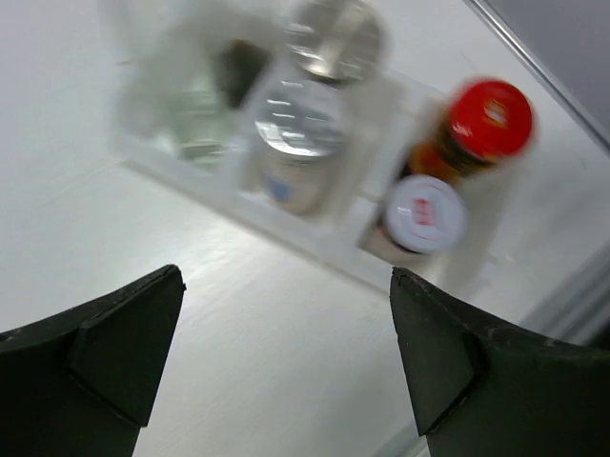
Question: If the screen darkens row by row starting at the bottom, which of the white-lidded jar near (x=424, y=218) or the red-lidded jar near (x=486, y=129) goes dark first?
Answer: the white-lidded jar

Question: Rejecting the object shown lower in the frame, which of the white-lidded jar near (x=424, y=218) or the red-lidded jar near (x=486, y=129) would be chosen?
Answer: the red-lidded jar

